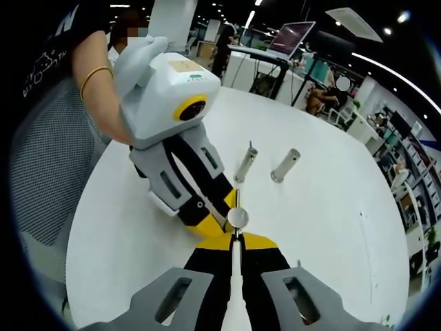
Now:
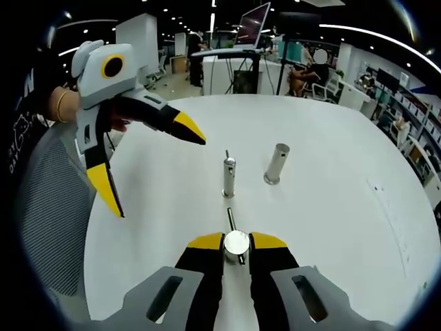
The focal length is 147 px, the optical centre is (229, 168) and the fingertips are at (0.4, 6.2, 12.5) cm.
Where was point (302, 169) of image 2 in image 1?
[303, 178]
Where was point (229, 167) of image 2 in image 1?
[251, 155]
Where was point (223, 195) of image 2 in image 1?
[234, 178]
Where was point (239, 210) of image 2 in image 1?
[244, 196]
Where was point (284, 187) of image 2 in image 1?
[286, 189]
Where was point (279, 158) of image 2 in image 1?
[290, 160]
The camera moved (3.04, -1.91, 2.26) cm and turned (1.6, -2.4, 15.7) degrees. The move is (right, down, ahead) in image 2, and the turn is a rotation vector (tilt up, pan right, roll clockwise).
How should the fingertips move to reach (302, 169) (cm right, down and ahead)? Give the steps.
Match in image 1: (303, 178)
Lens distortion: small
Without the rotation = (303, 178) rotated by (-1.6, 2.4, -15.7) degrees = (311, 161)
Parallax in x = 311 - 302 = 9 px, too small to triangulate
Depth by eye ≈ 24.1 cm
Right of the camera ≈ 13.1 cm
Down from the camera ≈ 0.2 cm
Offset = (right, down, depth) - fingertips = (13.1, 0.2, 24.1) - (0.4, 6.2, 12.5) = (12.7, -6.0, 11.6) cm
Between the fingers? no
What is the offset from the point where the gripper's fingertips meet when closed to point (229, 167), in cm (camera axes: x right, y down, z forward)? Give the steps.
Match in image 1: (251, 155)
Lens distortion: small
Without the rotation = (251, 155) rotated by (-1.6, 2.4, -15.7) degrees = (253, 153)
Parallax in x = 253 - 229 = 24 px
Pixels from centre = 253 - 229 = 24 px
Depth = (focal length · move right - pixels from centre · move ahead) / parallax = (147 · 3.04 - 24 · 2.26) / 24 = (446.88 - 54.24) / 24 = 392.64 / 24 = 16.4 cm
Right of the camera = (x - centre x) · depth / focal length = (229 - 229) · 16.4 / 147 = 0.0 cm
Down from the camera = (y - centre y) · depth / focal length = (167 - 168) · 16.4 / 147 = -0.1 cm
Offset = (right, down, depth) - fingertips = (0.0, -0.1, 16.4) - (0.4, 6.2, 12.5) = (-0.4, -6.3, 3.9) cm
Between the fingers? no
